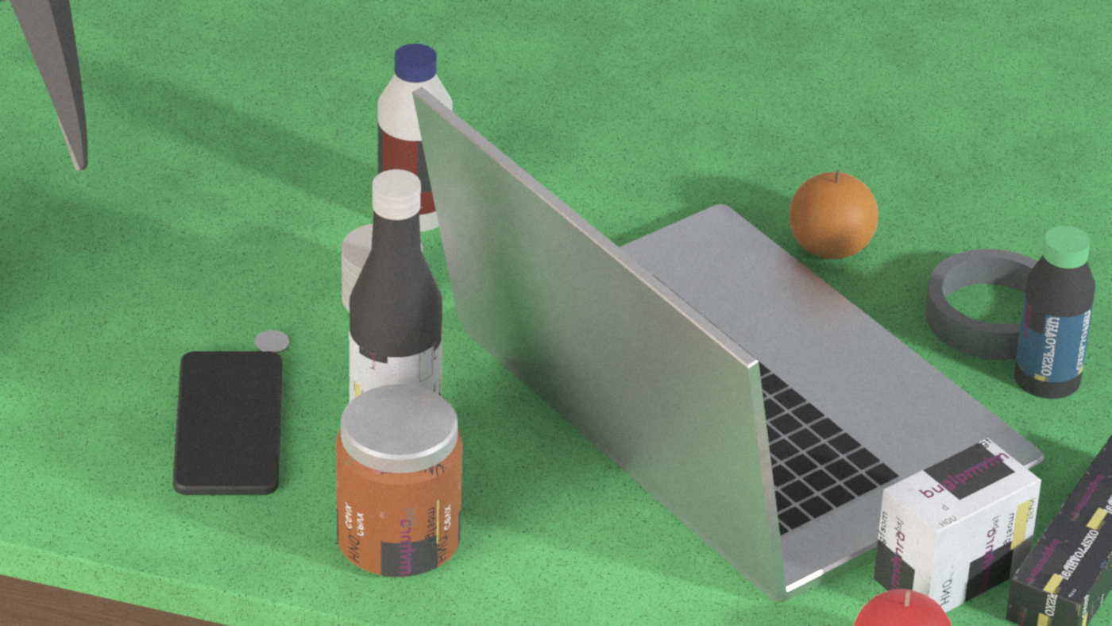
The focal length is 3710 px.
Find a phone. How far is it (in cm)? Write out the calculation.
Position in the image: (228, 423)
Edge pixels: (176, 421), (280, 425)
Span in pixels = sqrt((280 - 176)^2 + (425 - 421)^2) = 104 px
Physical span: about 6.9 cm
Distance from the camera = focal length * physical span / span in pixels = 3710 * 6.9 / 104 = 246.1 cm
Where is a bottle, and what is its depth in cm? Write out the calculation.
Position in the image: (1056, 316)
Edge pixels: (1023, 307), (1091, 317)
Span in pixels = sqrt((1091 - 1023)^2 + (317 - 307)^2) = 69 px
Physical span: about 4.6 cm
Distance from the camera = focal length * physical span / span in pixels = 3710 * 4.6 / 69 = 247.3 cm
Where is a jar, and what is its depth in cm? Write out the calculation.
Position in the image: (399, 481)
Edge pixels: (399, 384), (399, 577)
Span in pixels = 577 - 384 = 193 px
Physical span: about 12.3 cm
Distance from the camera = focal length * physical span / span in pixels = 3710 * 12.3 / 193 = 236.4 cm
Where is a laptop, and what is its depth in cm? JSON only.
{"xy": [691, 374], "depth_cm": 229.0}
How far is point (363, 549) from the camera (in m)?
2.367
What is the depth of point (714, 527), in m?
2.389
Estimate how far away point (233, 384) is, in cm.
251.5
